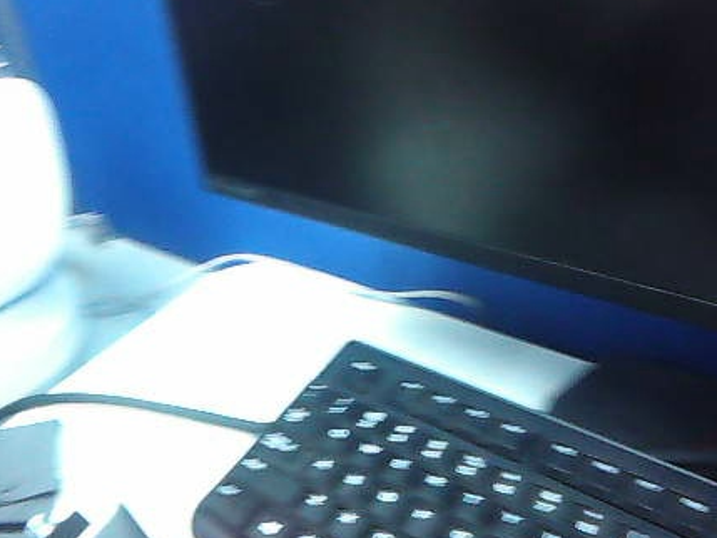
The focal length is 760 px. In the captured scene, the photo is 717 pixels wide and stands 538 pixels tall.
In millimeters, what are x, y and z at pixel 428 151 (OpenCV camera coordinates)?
(28, -47, 310)

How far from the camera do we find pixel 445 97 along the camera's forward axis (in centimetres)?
29.4

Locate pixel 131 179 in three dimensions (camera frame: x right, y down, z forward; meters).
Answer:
(-0.208, -0.082, 0.691)

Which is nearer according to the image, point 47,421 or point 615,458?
point 615,458

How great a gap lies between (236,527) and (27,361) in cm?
23.6

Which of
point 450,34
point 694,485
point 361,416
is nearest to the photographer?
point 450,34

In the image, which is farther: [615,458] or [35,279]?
[35,279]

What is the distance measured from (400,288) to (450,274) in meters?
0.046

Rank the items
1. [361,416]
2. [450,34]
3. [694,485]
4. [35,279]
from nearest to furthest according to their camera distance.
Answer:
[450,34] → [694,485] → [361,416] → [35,279]

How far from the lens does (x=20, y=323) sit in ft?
1.764

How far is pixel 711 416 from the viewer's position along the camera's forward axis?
0.409 m

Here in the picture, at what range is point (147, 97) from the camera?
0.620 m

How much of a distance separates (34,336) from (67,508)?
0.174 metres

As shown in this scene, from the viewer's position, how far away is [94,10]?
609mm

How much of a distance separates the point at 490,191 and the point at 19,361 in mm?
357

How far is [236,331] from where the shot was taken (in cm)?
51.7

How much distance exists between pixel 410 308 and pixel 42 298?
27.9cm

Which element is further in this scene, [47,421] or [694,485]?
[47,421]

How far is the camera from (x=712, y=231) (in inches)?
10.36

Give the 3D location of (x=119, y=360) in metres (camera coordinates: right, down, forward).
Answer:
(-0.159, 0.061, 0.495)

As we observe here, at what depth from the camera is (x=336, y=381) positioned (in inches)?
16.50

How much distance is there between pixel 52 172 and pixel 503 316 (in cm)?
31.1

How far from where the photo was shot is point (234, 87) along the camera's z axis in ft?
1.157
